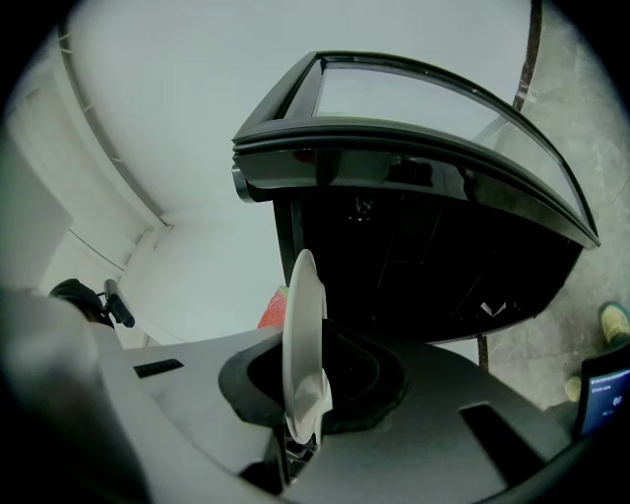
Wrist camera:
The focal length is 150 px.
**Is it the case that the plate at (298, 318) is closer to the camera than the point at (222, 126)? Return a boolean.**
true

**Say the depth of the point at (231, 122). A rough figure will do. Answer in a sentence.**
In camera coordinates, the point at (231, 122) has a depth of 538 mm.

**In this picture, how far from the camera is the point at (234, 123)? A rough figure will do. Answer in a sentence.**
Seen from the camera, the point at (234, 123) lies at a depth of 545 mm.

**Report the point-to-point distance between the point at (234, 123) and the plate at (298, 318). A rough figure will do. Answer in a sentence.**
The 3D distance between the point at (234, 123) and the plate at (298, 318) comes to 892 mm.

